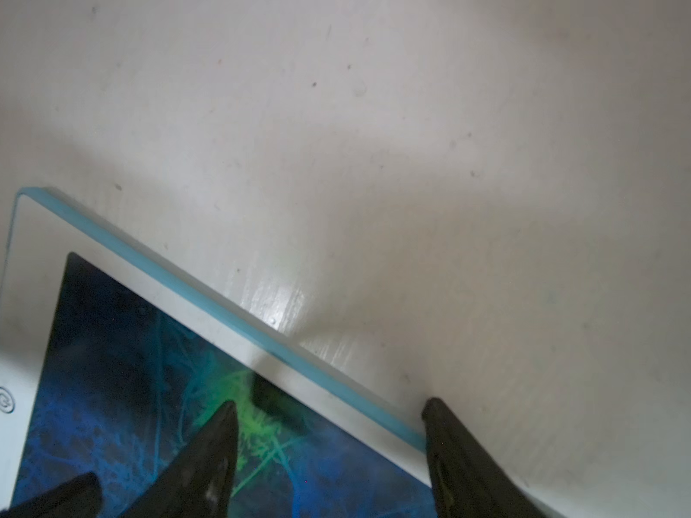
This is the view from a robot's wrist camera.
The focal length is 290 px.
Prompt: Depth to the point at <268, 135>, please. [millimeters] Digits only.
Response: 93

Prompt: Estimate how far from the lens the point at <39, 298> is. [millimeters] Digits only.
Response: 113

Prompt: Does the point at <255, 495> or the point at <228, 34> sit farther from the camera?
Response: point at <255, 495>

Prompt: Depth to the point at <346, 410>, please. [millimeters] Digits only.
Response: 102

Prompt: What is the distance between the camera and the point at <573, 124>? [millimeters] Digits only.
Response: 85

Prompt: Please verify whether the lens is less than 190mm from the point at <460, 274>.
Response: yes

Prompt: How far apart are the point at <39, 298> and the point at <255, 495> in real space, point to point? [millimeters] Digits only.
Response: 118

